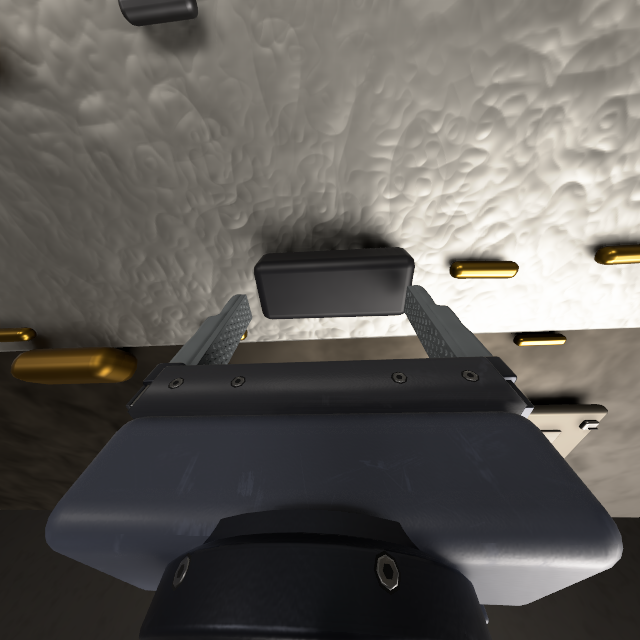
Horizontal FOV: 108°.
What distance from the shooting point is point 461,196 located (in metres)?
0.167

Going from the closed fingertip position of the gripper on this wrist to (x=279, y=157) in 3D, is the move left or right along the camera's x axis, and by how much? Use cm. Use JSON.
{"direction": "left", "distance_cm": 3.2}

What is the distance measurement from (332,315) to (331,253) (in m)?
0.048

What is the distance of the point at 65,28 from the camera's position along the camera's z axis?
12.9 cm

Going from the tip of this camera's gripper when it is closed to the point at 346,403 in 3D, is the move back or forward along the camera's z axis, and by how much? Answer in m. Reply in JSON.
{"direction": "back", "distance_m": 0.100}

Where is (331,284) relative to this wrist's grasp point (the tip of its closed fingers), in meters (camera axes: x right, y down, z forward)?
(0.004, -0.014, 0.006)

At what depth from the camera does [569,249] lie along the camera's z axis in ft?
0.604

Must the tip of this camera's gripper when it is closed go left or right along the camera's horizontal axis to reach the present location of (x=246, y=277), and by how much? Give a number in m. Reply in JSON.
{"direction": "left", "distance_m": 0.070}

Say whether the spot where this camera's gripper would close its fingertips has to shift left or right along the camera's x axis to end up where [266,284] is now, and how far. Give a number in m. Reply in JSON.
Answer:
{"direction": "left", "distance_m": 0.044}

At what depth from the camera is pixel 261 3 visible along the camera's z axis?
12.2 cm

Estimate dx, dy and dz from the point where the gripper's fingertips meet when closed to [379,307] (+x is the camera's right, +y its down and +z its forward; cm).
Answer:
(4.2, 0.3, 1.5)

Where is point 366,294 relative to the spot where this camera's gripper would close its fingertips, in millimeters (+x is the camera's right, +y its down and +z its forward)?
(31, -7, 9)

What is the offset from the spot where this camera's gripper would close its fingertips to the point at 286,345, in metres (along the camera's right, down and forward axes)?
(-0.043, 0.042, 0.101)

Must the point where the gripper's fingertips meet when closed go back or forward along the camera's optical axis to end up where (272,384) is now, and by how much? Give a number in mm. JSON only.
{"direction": "back", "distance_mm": 92}

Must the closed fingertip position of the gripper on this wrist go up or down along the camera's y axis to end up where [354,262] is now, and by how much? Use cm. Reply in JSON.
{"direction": "up", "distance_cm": 2.8}

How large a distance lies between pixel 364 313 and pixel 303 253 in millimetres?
68

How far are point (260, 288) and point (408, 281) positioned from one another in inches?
4.33

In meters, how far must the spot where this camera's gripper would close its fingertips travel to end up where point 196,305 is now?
0.138

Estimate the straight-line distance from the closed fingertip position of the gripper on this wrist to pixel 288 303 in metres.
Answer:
0.033

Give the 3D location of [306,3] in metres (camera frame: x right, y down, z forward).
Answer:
(-0.007, -0.168, 0.121)
